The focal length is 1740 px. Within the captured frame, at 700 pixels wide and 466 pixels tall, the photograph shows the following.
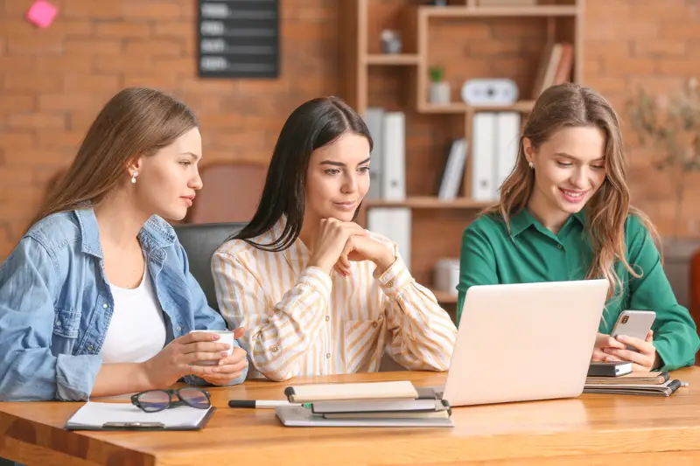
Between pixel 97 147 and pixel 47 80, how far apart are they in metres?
4.66

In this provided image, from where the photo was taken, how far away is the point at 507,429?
277 cm

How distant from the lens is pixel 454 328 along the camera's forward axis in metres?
3.70

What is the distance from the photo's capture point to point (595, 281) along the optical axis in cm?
302

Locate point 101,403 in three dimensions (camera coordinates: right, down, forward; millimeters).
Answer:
(-419, 288, 2946)

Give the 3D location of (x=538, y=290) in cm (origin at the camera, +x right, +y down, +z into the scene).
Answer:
(32, 10, 293)

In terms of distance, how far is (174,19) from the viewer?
26.4 ft

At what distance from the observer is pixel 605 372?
3.39m

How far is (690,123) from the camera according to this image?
7.94m

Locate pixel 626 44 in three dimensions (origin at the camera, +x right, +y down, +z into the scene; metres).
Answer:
(1.34, -0.92, 8.46)

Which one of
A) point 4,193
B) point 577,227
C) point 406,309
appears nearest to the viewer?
point 406,309

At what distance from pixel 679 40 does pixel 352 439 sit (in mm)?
6209

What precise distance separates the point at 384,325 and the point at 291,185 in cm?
39

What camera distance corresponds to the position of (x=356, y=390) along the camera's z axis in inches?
108

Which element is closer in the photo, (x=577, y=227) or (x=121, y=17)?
(x=577, y=227)

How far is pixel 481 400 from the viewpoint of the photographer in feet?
9.94

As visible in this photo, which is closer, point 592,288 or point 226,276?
point 592,288

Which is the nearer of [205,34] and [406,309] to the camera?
[406,309]

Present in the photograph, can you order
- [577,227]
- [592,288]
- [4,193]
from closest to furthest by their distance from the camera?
1. [592,288]
2. [577,227]
3. [4,193]

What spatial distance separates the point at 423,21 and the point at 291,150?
13.4 feet

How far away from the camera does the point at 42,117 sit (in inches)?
315

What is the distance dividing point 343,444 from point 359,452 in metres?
0.03

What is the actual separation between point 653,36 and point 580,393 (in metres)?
5.52
